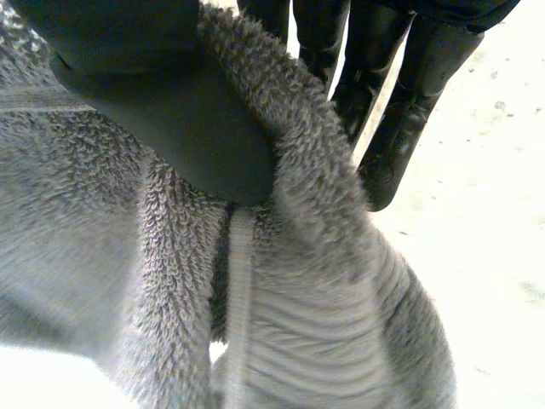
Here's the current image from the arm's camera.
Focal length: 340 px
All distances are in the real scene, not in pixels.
straight-line distance pixel (486, 98) to pixel (446, 164): 11 cm
Euclidean distance pixel (453, 128) to pixel (500, 313): 29 cm
measured depth of pixel (486, 98): 50 cm
measured depth of pixel (446, 164): 54 cm
